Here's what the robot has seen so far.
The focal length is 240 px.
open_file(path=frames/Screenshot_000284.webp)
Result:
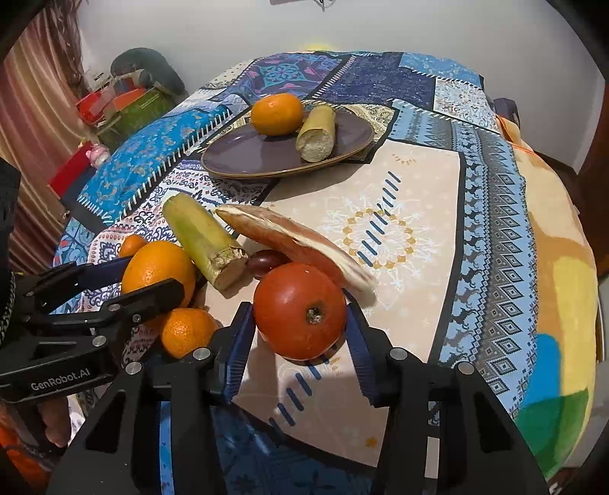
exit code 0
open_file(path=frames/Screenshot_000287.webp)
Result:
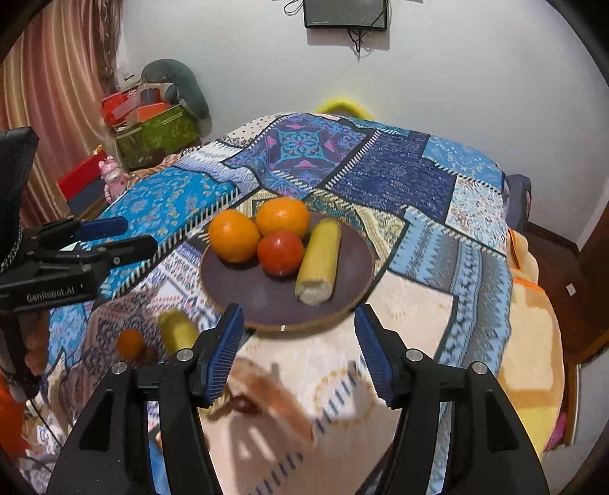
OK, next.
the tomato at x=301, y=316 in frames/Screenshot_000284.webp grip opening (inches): 2
